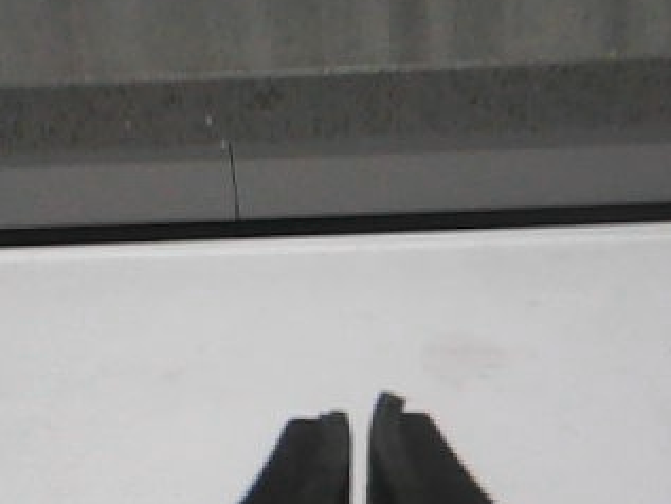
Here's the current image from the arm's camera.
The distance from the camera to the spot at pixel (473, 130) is 55 cm.
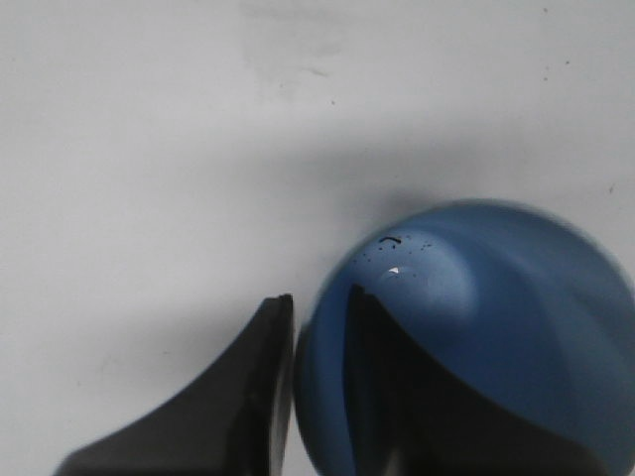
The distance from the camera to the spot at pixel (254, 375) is 8 cm.
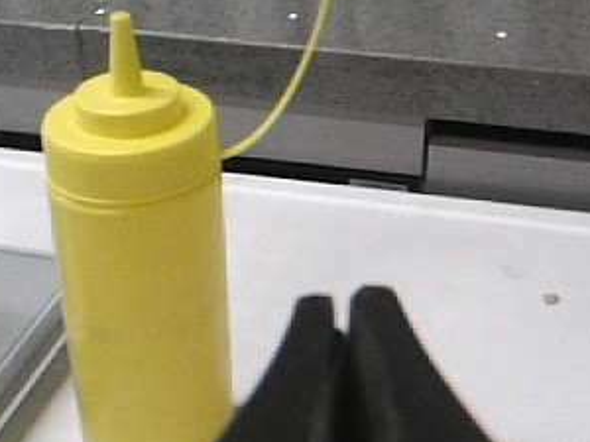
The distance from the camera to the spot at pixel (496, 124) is 60 cm.
